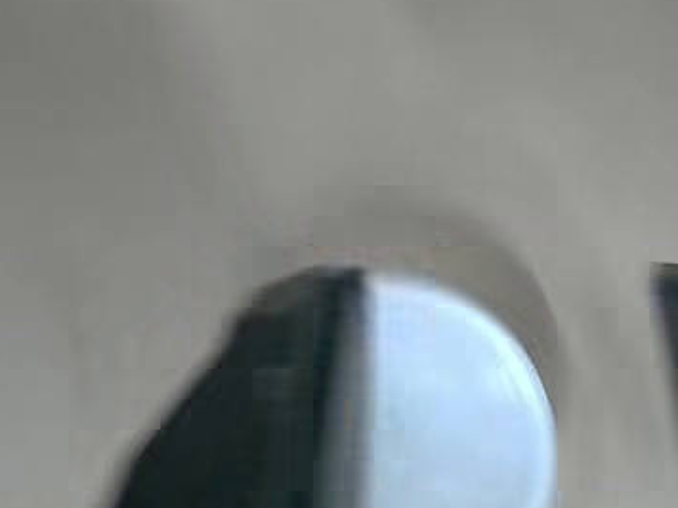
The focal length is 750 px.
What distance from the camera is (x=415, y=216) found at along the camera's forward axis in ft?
0.472

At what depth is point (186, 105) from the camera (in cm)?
15.0

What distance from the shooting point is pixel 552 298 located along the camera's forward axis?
139 mm

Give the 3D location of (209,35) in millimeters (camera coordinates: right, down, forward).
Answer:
(-25, -43, 150)

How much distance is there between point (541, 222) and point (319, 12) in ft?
0.195

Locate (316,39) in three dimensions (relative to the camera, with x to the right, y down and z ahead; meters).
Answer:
(-0.004, -0.042, 0.147)

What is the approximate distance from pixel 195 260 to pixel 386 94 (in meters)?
0.048

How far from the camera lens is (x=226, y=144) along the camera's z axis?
14.8cm

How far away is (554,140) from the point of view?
0.462ft

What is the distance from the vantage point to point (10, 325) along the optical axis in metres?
0.153

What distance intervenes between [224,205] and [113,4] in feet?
0.149

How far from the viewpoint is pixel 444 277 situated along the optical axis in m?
0.142

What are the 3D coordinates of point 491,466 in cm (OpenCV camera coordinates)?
(2.7, 3.7, 13.2)

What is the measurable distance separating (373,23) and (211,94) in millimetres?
34

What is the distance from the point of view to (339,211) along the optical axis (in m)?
0.146

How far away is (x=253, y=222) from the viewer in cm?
14.7

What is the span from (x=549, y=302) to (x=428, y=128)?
40mm

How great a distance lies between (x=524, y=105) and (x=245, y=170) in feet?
0.181
